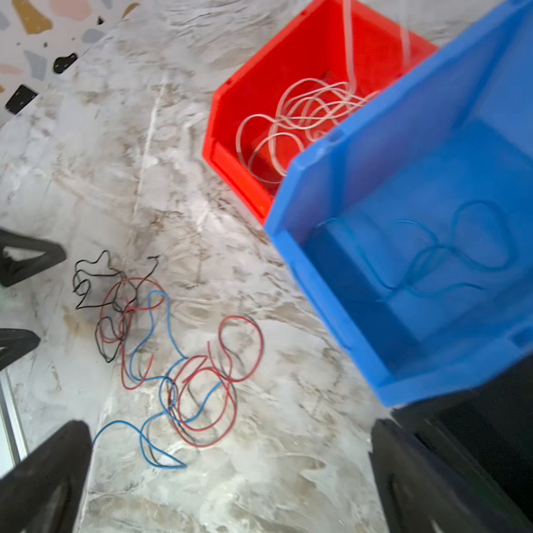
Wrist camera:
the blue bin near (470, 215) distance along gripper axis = 19.0 centimeters
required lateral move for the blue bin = right
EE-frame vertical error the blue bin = up: 0.7 centimeters
